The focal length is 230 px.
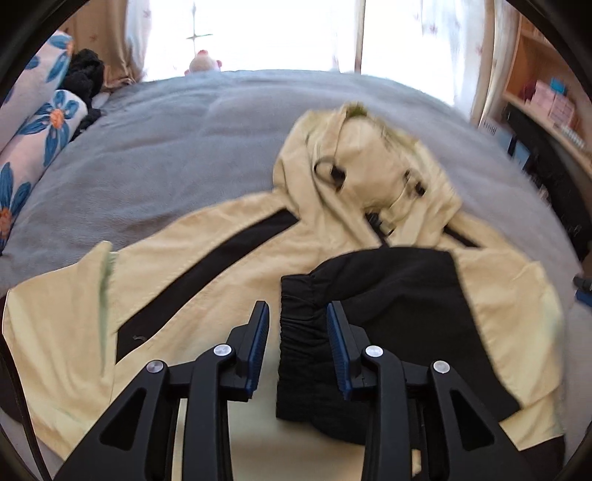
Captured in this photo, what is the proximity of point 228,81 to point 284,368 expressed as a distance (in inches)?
30.27

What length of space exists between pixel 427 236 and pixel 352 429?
198 millimetres

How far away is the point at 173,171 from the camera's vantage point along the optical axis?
26.7cm

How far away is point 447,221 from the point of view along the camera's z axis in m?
0.23

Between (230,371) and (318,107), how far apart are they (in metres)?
0.47

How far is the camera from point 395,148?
292 millimetres

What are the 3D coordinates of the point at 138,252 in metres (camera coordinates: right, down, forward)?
(-0.152, 0.001, 0.186)

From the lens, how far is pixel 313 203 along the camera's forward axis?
0.711 feet

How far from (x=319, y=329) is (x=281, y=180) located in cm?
15.4

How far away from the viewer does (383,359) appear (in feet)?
0.23

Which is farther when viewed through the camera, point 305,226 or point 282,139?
point 282,139

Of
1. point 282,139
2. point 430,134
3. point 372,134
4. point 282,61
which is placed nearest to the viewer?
point 372,134

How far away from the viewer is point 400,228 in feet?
0.73

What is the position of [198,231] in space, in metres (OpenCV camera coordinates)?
(-0.091, -0.019, 0.201)

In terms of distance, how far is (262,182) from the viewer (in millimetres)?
251

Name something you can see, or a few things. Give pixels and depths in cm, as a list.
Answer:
- pale yellow jacket (207, 259): 18.1 cm
- black cuff (300, 326): 14.8 cm
- grey bed cover (167, 148): 30.2 cm

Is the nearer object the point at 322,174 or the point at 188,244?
the point at 188,244

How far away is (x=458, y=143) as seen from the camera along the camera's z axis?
1.358 ft
